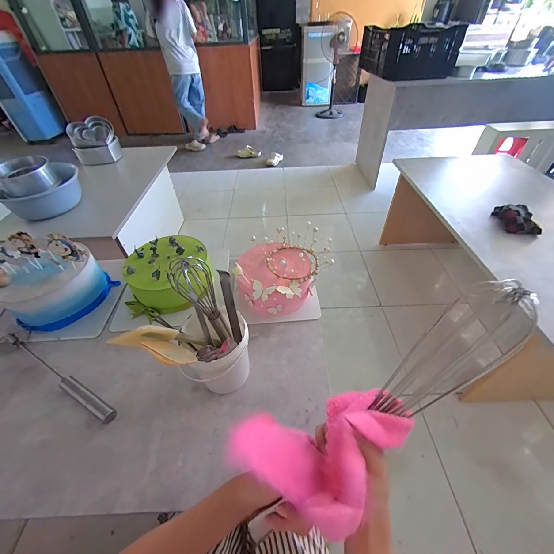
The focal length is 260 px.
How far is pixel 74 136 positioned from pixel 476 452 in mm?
2088

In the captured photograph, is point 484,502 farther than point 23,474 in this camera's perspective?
Yes

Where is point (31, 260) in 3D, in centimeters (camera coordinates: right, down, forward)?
(-54.5, -3.7, 58.1)

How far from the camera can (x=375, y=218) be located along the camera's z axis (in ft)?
5.522

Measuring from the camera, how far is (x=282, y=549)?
0.397 meters

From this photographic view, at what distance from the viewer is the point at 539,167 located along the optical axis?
1491 millimetres

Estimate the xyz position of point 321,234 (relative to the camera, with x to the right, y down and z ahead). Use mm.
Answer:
(282, -268, 1664)

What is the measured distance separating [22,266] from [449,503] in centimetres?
123.2

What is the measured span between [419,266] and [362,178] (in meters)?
1.125

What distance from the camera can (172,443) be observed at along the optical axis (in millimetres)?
444

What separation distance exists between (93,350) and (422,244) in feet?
4.759

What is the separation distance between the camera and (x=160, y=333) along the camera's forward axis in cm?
33.9

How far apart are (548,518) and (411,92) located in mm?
2038

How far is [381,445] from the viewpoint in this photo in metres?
0.251

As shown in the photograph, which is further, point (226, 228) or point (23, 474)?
point (226, 228)

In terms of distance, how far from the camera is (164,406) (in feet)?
1.595

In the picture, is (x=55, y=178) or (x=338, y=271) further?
(x=338, y=271)

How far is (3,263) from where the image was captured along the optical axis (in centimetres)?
57.9

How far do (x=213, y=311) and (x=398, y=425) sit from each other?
1.033 ft

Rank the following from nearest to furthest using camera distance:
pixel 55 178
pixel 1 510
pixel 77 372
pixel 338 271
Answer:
pixel 1 510 → pixel 77 372 → pixel 55 178 → pixel 338 271

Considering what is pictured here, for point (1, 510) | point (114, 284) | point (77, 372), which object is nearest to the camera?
point (1, 510)

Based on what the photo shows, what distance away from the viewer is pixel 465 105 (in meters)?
1.778

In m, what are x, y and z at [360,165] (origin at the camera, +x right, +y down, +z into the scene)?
(0.689, -0.918, 2.156)
